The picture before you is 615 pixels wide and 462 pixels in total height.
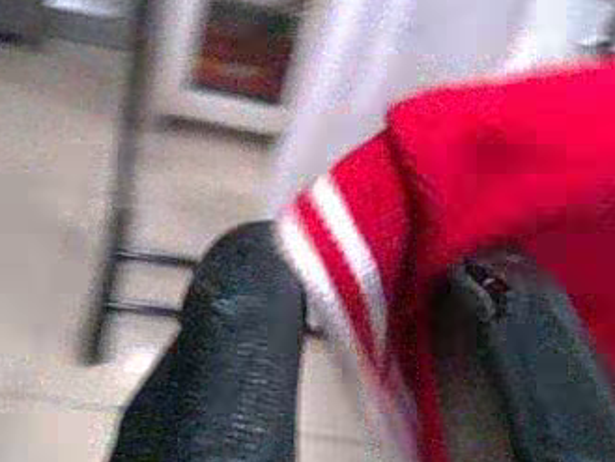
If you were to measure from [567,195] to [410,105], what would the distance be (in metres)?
0.020

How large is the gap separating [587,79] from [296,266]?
0.132 ft

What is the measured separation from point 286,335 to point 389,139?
0.028m

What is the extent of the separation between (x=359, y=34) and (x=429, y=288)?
103.4 cm

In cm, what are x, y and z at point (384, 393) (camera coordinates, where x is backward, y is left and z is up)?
(-8.9, -0.9, -1.9)

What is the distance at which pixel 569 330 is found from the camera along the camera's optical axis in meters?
0.071

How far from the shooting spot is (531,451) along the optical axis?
0.062 metres

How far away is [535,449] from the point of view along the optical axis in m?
0.062

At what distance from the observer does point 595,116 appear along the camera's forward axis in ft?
0.279

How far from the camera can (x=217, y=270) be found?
0.249 ft

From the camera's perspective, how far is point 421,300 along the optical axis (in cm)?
8.3

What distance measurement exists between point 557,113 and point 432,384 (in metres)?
0.033

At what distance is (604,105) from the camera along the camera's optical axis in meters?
0.086

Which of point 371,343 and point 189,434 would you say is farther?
point 371,343

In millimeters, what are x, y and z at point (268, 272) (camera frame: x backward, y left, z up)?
(-75, 4, -4)

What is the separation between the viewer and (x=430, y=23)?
1.030 metres

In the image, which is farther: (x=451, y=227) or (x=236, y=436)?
(x=451, y=227)

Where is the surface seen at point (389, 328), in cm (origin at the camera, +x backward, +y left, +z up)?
(-8.5, -0.9, -1.1)

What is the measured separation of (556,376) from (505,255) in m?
0.016

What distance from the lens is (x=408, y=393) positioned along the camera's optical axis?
0.087 metres

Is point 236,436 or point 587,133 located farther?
point 587,133
